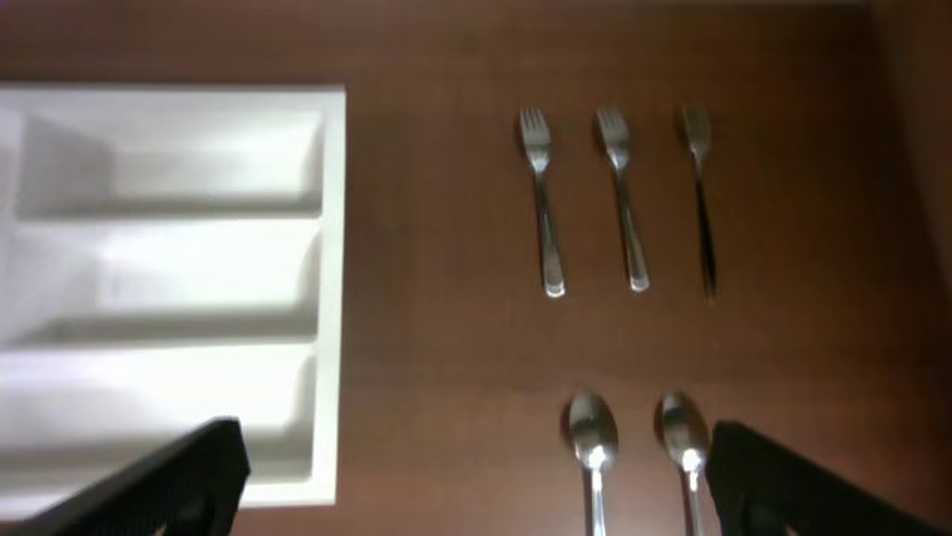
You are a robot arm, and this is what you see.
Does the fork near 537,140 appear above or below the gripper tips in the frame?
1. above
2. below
1. above
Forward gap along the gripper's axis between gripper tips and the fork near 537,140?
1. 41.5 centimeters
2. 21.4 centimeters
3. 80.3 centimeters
1. 41.5 centimeters
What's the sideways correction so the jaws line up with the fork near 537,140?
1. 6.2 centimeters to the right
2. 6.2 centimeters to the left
1. 6.2 centimeters to the right
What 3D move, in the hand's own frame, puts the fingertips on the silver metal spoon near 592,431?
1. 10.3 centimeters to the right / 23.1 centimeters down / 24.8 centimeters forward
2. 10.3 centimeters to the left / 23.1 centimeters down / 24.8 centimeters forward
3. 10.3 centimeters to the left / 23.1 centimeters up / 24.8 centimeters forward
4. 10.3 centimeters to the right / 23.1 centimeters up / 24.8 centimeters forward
1. 10.3 centimeters to the right / 23.1 centimeters down / 24.8 centimeters forward
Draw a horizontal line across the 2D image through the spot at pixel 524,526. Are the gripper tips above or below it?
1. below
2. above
2. above
